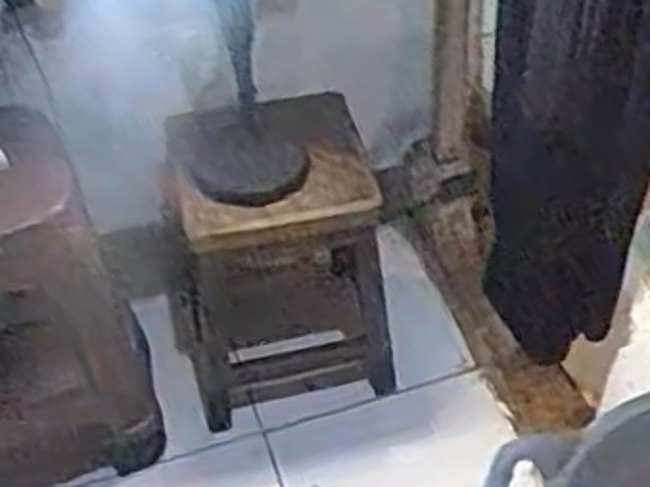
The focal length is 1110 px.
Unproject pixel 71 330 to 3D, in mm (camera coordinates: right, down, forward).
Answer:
(-412, 142, 1887)

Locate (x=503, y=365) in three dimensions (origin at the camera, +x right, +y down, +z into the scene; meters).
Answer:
(0.324, 0.222, 2.013)

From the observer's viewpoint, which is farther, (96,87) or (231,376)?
(231,376)

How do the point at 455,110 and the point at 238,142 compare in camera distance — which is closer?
the point at 238,142

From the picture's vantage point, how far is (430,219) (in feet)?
7.454

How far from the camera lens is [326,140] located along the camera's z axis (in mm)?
1756

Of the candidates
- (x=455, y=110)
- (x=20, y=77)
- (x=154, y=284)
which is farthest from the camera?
(x=455, y=110)

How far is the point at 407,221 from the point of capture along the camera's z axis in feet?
7.542

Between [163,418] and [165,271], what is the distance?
11.15 inches

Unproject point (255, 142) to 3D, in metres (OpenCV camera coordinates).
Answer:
(-0.108, -0.159, 1.773)

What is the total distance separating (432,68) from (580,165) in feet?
1.293

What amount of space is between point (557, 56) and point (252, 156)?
0.554 m

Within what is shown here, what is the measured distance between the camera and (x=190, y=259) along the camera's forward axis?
5.995 ft

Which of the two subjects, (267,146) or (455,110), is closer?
(267,146)

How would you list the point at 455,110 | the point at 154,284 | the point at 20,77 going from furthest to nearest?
the point at 455,110
the point at 154,284
the point at 20,77

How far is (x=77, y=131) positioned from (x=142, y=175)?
11.6 centimetres

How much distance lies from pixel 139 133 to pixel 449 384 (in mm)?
719

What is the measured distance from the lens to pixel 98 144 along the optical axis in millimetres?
1753

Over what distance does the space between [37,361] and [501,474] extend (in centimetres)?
128.8

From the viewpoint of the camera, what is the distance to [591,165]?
6.433ft

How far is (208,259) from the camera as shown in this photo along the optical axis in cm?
183.0

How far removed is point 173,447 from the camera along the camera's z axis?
1.942m

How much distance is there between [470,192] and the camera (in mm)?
2208
